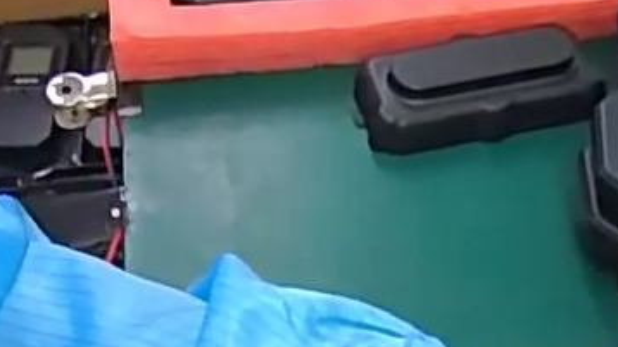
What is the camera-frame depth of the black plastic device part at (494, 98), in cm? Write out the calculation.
Opposite edges: (362, 125), (597, 77)
True size across the line of sight ≈ 10.9 cm
Size in pixels = √((597 − 362)² + (125 − 77)²) = 240 px
Focal length ≈ 1010 px
Depth = focal length × true size / size in pixels = 1010 × 10.9 / 240 = 45.9 cm
